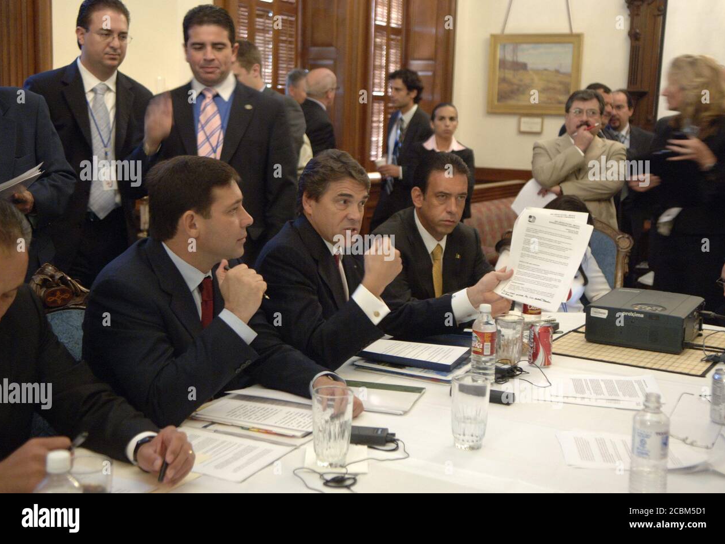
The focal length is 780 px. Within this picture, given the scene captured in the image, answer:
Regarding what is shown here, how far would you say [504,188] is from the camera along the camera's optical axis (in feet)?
25.9

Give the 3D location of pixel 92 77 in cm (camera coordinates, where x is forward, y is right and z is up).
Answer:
(339, -118, 85)

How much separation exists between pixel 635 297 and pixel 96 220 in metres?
2.25

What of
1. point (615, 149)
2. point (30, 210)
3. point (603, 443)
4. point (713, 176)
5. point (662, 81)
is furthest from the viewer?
point (662, 81)

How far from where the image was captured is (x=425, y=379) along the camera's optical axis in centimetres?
229

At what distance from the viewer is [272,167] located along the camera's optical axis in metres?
3.40

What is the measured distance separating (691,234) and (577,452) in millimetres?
2207

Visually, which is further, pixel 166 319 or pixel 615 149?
pixel 615 149

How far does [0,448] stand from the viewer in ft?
5.81

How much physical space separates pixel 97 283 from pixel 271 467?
2.31ft

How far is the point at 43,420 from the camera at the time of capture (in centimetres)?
188

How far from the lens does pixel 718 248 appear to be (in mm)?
3589

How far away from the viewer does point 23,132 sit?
115 inches

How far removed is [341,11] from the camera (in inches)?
275

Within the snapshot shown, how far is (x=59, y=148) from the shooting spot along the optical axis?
304 cm

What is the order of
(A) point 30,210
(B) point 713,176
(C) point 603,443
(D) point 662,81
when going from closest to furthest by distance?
(C) point 603,443
(A) point 30,210
(B) point 713,176
(D) point 662,81

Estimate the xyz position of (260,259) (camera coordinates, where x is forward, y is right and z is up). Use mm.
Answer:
(2555, -336, 41)

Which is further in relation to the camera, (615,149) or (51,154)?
(615,149)

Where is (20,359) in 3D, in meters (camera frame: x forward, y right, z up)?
(1.80, -0.79, -0.20)

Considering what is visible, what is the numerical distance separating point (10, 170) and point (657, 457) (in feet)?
7.93

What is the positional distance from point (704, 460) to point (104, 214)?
102 inches

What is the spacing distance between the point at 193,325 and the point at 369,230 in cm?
506

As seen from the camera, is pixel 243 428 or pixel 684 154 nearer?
pixel 243 428
